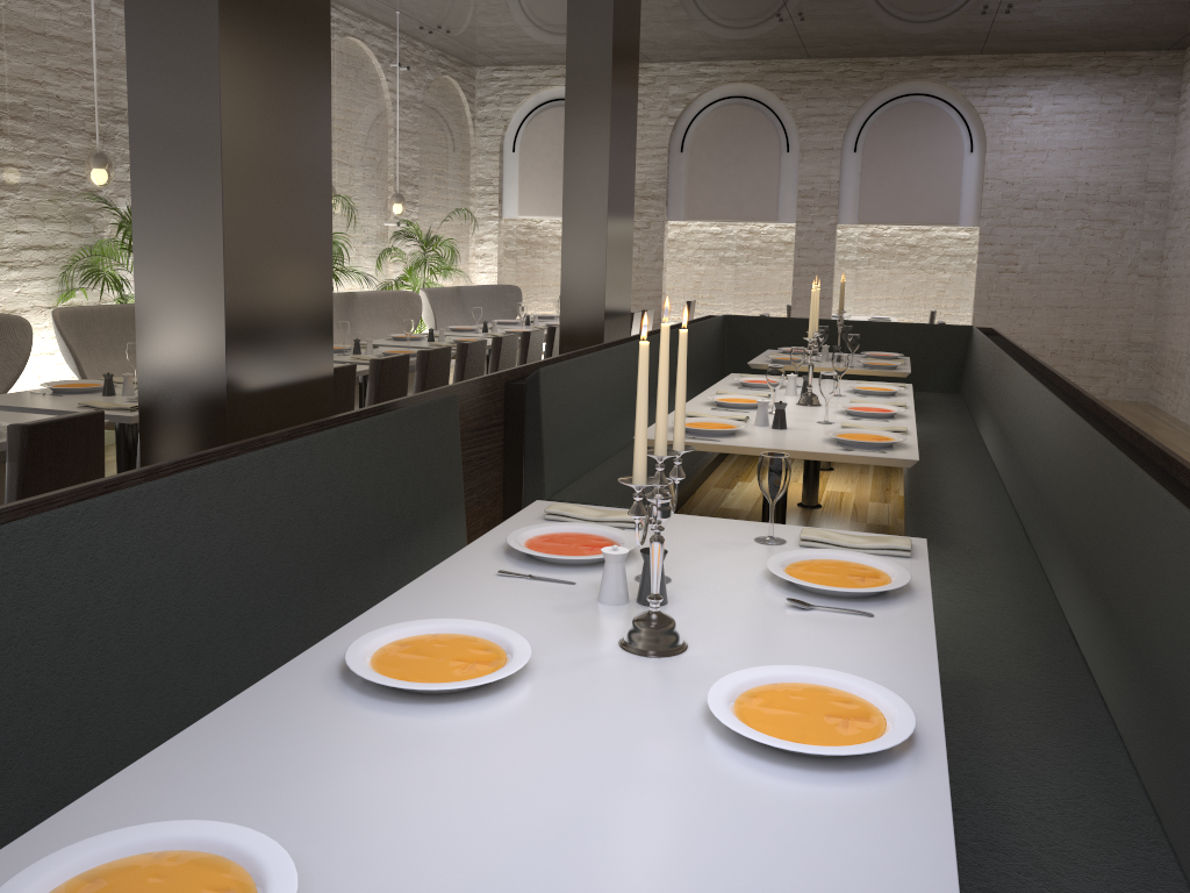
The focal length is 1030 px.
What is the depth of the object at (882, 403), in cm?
526.3
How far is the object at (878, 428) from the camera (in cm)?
448.0
